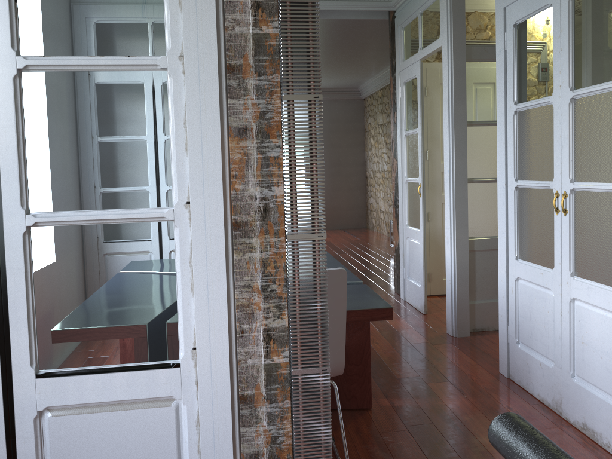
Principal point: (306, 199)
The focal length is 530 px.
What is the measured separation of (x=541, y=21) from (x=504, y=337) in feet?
5.95

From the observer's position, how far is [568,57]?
98.4 inches

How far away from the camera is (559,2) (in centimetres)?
255

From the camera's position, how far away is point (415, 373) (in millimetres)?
3293

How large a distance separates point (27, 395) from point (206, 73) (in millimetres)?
1036

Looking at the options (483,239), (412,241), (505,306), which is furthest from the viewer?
(412,241)

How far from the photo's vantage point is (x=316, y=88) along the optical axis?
4.95ft

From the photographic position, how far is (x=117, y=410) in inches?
60.5

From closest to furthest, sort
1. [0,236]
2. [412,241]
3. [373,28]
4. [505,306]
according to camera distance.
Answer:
1. [0,236]
2. [505,306]
3. [412,241]
4. [373,28]

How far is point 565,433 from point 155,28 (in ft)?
8.23

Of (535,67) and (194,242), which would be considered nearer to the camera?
(194,242)

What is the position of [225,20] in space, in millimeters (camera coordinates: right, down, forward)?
(-228, -506, 1490)

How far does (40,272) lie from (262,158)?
2.30 feet

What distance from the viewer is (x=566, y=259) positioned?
2574 millimetres

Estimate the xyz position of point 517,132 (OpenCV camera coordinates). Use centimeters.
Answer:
(120, -38, 300)

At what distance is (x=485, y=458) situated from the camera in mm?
2313

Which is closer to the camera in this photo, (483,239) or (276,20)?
(276,20)

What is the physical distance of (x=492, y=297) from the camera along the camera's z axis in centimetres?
410

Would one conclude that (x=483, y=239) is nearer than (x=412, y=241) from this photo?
Yes

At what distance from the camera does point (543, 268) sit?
2.78 m

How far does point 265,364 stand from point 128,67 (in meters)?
0.94

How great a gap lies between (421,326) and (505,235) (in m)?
1.42

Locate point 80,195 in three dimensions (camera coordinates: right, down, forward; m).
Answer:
(-0.64, -0.01, 1.50)
